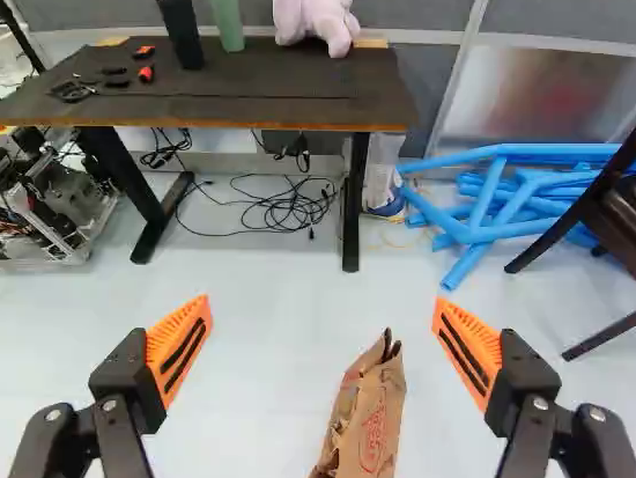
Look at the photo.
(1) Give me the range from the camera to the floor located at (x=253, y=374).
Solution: 899 millimeters
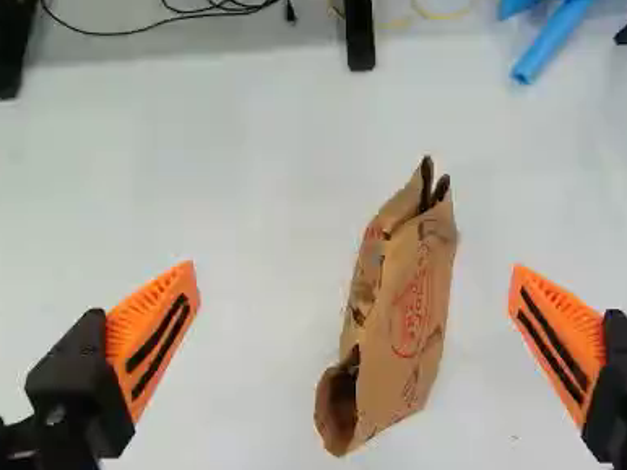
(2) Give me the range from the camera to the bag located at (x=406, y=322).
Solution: 611 millimeters
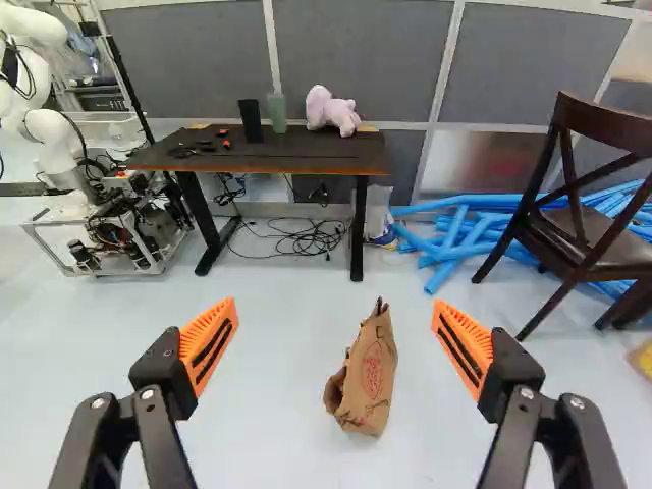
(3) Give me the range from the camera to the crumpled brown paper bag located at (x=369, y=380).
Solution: 784 millimeters
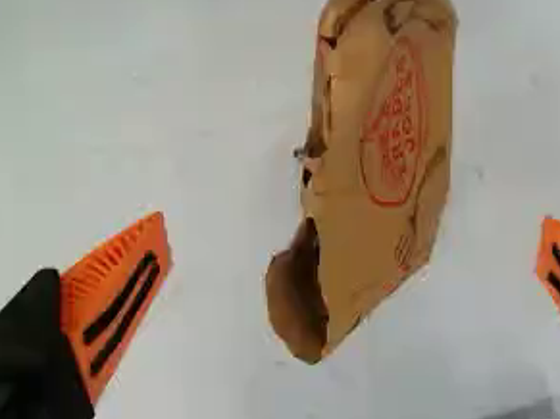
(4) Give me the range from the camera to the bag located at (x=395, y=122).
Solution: 466 millimeters
